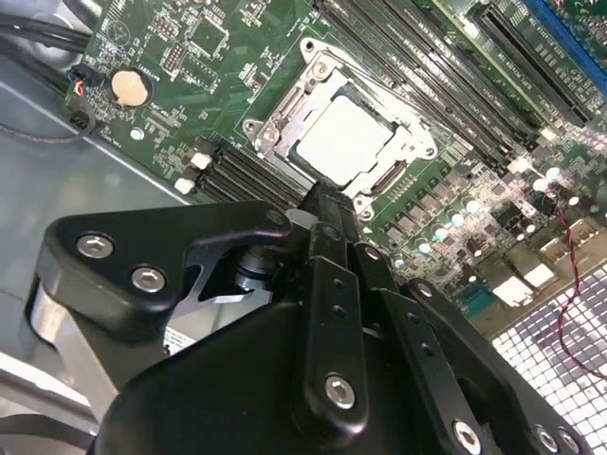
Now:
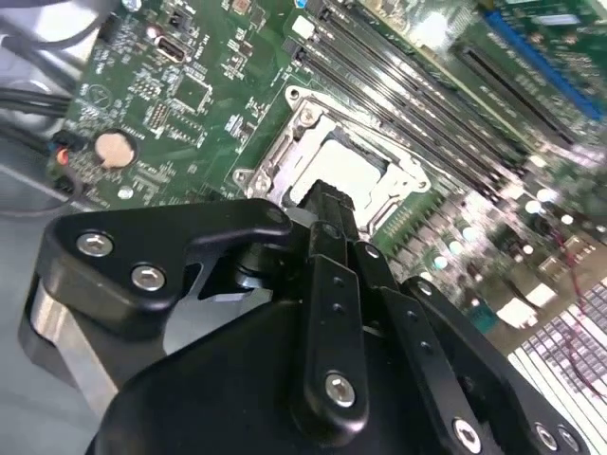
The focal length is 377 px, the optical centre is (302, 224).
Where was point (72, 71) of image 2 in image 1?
[94, 6]
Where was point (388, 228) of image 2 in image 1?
[391, 194]
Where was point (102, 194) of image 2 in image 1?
[115, 133]
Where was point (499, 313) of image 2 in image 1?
[495, 290]
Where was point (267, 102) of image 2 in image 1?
[282, 53]
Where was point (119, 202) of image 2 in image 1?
[131, 143]
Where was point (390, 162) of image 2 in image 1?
[399, 125]
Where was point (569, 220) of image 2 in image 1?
[576, 202]
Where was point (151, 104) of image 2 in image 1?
[168, 45]
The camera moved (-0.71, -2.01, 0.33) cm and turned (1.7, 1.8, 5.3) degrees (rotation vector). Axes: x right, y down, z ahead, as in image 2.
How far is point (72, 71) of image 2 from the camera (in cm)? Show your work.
Match in image 1: (94, 6)
Lens distortion: small
Corrected for the turn = (94, 6) rotated by (-1.7, -1.8, -5.3) degrees = (63, 37)
Parallax in y = 37 - 71 = -34 px
Pixels from centre = 37 - 224 = -187 px
Depth = (focal length · move down - pixels from centre · move ahead) / parallax = (377 · (-2.01) - (-187) · 0.33) / (-34) = (-757.77 - (-61.71)) / (-34) = -696.06 / (-34) = 20.5 cm
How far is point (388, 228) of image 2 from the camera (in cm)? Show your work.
Match in image 1: (391, 194)
Lens distortion: small
Corrected for the turn = (391, 194) rotated by (-1.7, -1.8, -5.3) degrees = (376, 198)
Parallax in y = 198 - 228 = -30 px
Pixels from centre = 198 - 224 = -26 px
Depth = (focal length · move down - pixels from centre · move ahead) / parallax = (377 · (-2.01) - (-26) · 0.33) / (-30) = (-757.77 - (-8.58)) / (-30) = -749.19 / (-30) = 25.0 cm
